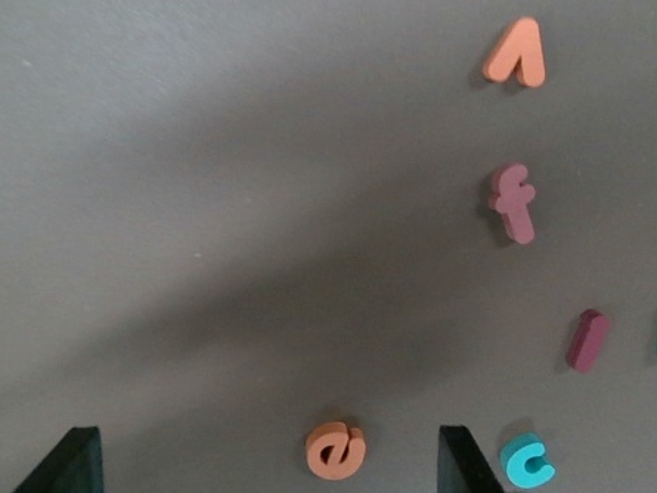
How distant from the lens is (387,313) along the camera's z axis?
245 millimetres

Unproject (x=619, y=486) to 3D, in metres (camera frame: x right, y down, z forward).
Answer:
(0.143, 0.118, 0.291)

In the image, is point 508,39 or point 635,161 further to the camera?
point 635,161

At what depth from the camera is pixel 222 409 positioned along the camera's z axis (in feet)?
0.813

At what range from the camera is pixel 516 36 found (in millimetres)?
210

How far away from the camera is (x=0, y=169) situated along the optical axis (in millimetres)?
205

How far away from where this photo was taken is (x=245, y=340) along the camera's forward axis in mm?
239

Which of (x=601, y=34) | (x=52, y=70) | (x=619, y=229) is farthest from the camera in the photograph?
(x=619, y=229)

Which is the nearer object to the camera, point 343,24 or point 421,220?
point 343,24

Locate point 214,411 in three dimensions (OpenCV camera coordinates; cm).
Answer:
(-4.9, 7.1, 24.7)

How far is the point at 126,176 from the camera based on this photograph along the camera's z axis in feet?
0.697

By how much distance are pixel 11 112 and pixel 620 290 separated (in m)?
0.259

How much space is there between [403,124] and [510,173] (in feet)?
0.152

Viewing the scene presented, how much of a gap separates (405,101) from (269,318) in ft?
0.337

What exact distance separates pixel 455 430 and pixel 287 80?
13.4 centimetres

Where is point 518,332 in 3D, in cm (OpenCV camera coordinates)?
(8.4, 3.8, 25.6)

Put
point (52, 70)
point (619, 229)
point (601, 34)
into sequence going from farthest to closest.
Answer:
point (619, 229)
point (601, 34)
point (52, 70)

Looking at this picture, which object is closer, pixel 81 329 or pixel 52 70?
pixel 52 70

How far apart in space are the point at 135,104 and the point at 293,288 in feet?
0.309

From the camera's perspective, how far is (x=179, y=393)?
0.243 meters

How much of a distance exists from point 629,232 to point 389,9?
0.140m

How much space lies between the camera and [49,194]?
21.0 cm

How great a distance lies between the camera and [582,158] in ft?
0.772
